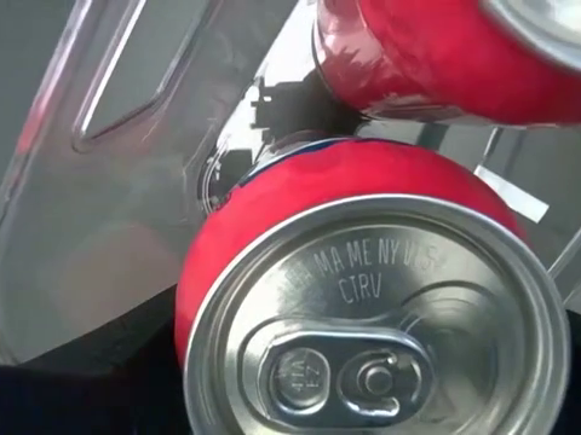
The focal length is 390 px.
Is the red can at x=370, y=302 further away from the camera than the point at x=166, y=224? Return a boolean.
False
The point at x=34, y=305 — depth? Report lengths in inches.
7.7 inches
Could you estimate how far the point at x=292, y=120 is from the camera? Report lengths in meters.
0.169 meters
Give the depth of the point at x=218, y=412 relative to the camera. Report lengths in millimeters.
63 millimeters
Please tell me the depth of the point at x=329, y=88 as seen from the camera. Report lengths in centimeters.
16.3 centimeters
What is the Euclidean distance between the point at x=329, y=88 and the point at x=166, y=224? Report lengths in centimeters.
9.5 centimeters
